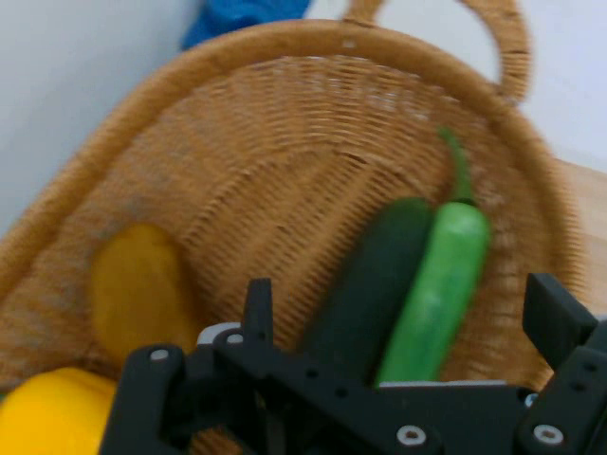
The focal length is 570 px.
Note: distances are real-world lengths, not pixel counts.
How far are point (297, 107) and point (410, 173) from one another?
3.33 inches

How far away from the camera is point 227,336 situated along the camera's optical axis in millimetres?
138

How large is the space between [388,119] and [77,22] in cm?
25.9

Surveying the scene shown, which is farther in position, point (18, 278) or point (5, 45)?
point (5, 45)

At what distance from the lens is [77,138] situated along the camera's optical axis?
0.490 metres

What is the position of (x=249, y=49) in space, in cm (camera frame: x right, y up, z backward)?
(-3.2, 10.4, -33.8)

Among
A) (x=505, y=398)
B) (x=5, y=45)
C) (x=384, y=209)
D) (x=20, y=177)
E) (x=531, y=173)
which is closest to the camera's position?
(x=505, y=398)

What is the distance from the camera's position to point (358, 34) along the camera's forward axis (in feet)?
1.082

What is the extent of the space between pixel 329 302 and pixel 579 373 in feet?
0.645

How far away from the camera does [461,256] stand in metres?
0.311

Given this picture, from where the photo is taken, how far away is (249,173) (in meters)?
0.377

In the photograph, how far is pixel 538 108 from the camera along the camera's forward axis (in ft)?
1.251

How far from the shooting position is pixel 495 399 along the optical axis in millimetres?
113

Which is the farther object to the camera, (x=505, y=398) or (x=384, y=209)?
(x=384, y=209)

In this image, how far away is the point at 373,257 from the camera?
0.310m

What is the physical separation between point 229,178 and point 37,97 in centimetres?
18.0

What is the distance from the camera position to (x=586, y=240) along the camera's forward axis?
349mm

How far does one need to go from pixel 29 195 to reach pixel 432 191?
319 mm

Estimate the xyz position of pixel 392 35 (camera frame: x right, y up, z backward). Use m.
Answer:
(0.050, 0.108, -0.325)

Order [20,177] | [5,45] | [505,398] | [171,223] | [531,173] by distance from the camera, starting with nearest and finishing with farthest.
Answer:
[505,398], [531,173], [171,223], [5,45], [20,177]

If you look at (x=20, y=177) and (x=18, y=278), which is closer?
(x=18, y=278)

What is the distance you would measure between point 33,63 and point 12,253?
0.192 m

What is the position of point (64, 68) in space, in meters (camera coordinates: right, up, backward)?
(-0.187, 0.124, -0.454)
